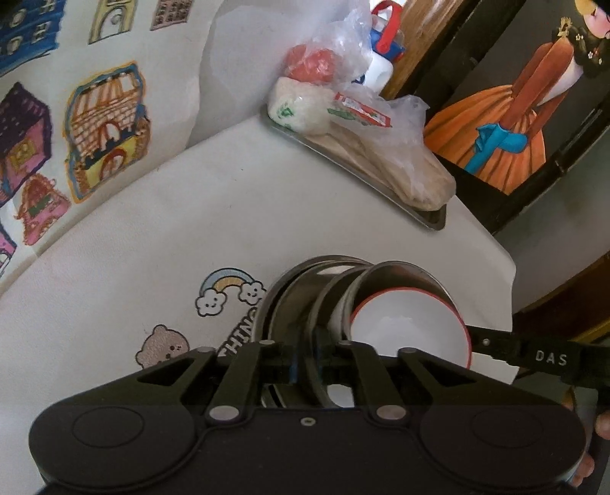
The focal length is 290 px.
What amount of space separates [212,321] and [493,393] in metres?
0.185

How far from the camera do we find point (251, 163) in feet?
0.986

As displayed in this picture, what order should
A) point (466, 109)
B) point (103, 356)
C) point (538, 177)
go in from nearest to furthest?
1. point (103, 356)
2. point (466, 109)
3. point (538, 177)

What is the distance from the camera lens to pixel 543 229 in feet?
3.504

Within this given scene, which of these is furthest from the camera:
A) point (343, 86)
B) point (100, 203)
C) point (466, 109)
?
point (466, 109)

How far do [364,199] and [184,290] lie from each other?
9.49 inches

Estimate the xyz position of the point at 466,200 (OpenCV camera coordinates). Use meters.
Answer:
(0.641, -0.252, 1.000)

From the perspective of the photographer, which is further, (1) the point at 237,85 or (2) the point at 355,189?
(2) the point at 355,189

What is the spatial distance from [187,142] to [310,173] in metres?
0.148

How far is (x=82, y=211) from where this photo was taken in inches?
7.11

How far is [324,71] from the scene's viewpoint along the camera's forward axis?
1.023 ft

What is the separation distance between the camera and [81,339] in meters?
0.147

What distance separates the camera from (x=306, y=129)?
0.334 m

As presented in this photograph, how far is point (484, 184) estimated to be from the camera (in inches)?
36.25

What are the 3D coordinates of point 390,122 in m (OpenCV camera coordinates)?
(0.112, -0.190, 0.340)

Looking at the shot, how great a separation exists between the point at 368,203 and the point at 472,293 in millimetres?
191

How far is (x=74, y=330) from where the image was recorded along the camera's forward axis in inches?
5.77

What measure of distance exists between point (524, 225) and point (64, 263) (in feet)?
5.839

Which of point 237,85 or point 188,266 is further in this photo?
point 237,85

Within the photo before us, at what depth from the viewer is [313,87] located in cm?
31.6

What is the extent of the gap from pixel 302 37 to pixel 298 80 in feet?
0.231

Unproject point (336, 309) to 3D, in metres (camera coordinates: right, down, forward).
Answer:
(0.017, 0.026, 0.159)

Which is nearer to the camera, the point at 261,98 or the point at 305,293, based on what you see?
the point at 305,293
